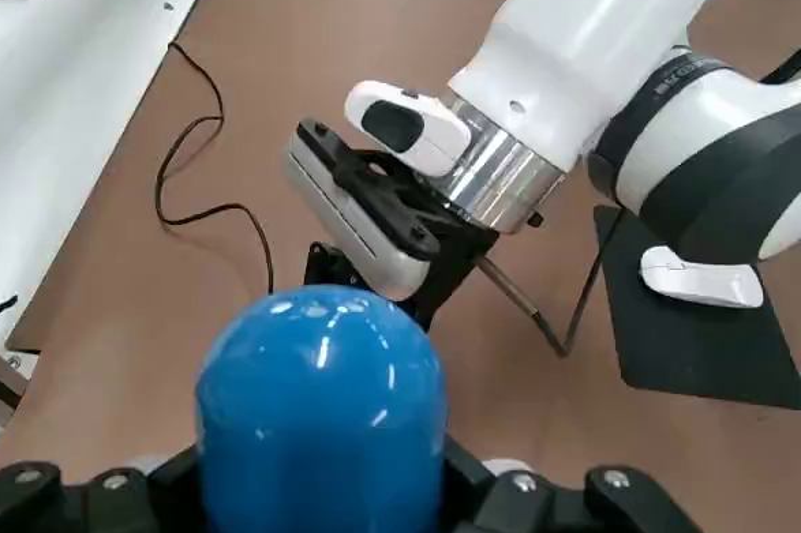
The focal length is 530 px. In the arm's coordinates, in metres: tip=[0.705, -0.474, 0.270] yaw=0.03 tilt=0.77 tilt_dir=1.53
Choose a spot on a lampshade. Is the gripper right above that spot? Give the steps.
Lampshade: at (321, 390)
Where the gripper would land: (338, 420)
Offset right in the image ~ -0.004 m
Offset up in the image ~ -0.012 m (as if seen from straight overhead; perspective puts the point's pixel above the landing spot)
Image right, in the arm's axes = (cos(yaw), sin(yaw)) = (cos(0.03), sin(0.03)) = (1.000, 0.030)
Image up, in the arm's axes = (-sin(yaw), cos(yaw)) = (-0.030, 1.000)
Move = offset right * image right + offset up * image up = -0.004 * (1.000, 0.030) + (-0.012) * (-0.030, 1.000) = (-0.004, -0.012) m
Goal = tip + move = (0.705, -0.474) + (-0.004, -0.012) = (0.701, -0.486) m
Length of the move = sqrt((-0.004)**2 + (-0.012)**2) = 0.013 m
Lined up (within 0.02 m)? 0.013 < 0.02, so yes
